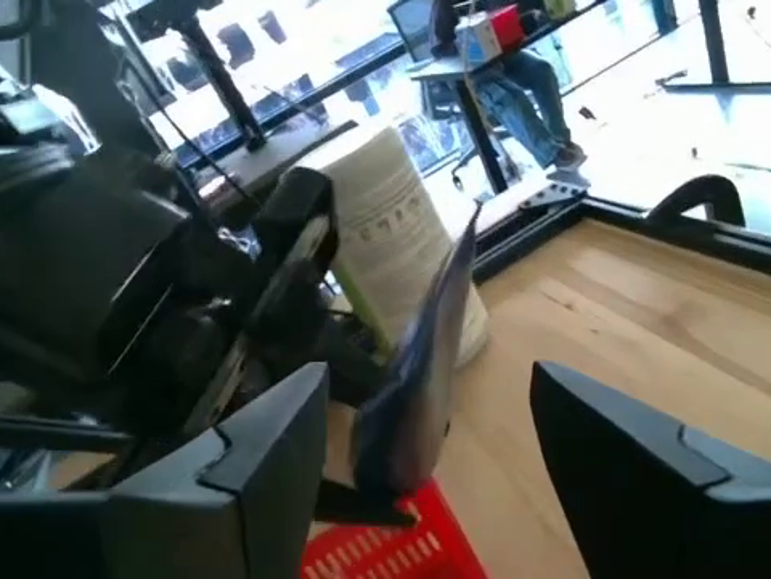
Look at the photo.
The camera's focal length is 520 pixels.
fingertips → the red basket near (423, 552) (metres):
0.25
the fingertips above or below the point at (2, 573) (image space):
above
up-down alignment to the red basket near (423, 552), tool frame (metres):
0.20 down
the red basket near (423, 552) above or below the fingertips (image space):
below
